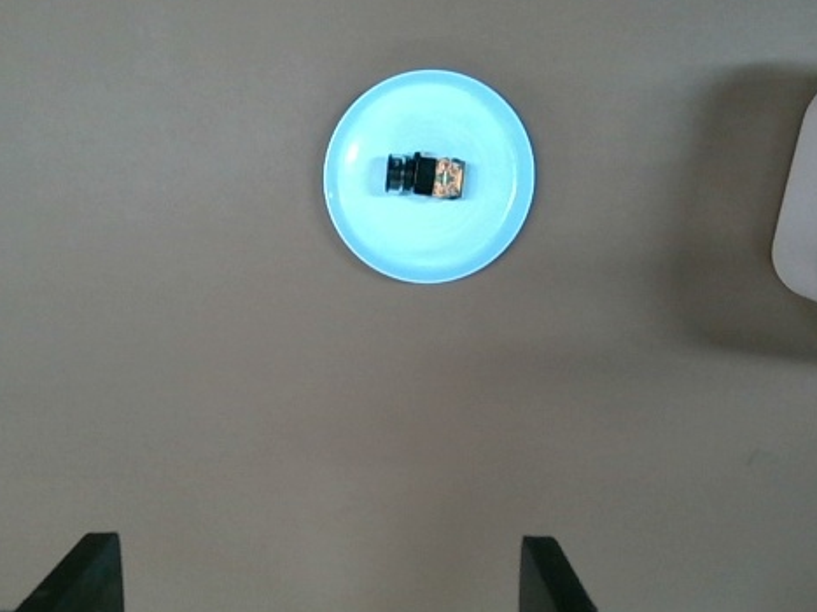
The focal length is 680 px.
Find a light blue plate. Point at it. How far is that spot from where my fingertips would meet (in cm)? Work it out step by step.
Where the fingertips would meet: pixel (321, 573), depth ~ 16.4 cm
Light blue plate: pixel (434, 112), depth ~ 59.9 cm
Ahead = object depth - fingertip depth = 59.9 - 16.4 = 43.5 cm
Right of the fingertips ~ 7.3 cm
Down from the fingertips ~ -24.3 cm
Total distance = sqrt(ahead**2 + right**2 + down**2) = sqrt(43.5**2 + 7.3**2 + (-24.3)**2) = 50.4 cm
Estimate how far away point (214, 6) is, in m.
0.598
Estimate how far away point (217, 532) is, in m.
0.695
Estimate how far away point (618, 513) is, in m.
0.669
